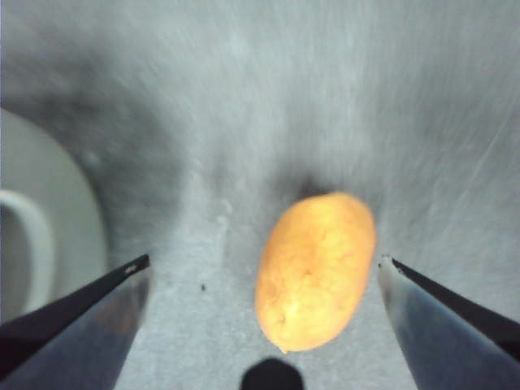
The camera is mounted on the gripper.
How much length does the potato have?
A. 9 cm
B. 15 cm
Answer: A.
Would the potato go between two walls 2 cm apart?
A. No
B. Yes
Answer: A.
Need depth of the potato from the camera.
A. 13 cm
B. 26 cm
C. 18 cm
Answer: C.
